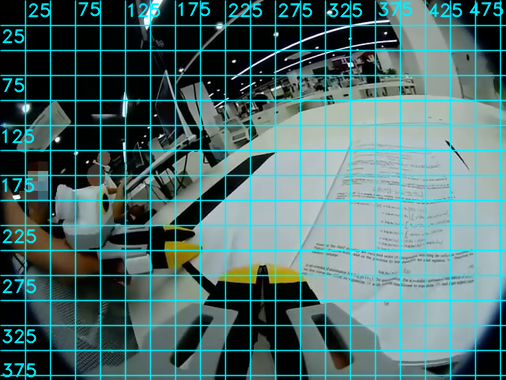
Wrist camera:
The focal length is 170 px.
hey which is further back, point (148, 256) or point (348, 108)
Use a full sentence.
Seen from the camera, of point (148, 256) and point (348, 108) the further one is point (348, 108).
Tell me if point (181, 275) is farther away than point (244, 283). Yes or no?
yes
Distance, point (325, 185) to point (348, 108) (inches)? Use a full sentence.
The real-world distance between point (325, 185) and point (348, 108) is approximately 23.4 inches.
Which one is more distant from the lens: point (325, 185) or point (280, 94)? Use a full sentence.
Of the two, point (325, 185) and point (280, 94), the farther is point (280, 94).
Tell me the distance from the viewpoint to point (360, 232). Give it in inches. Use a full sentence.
Point (360, 232) sits 4.3 inches from the camera.
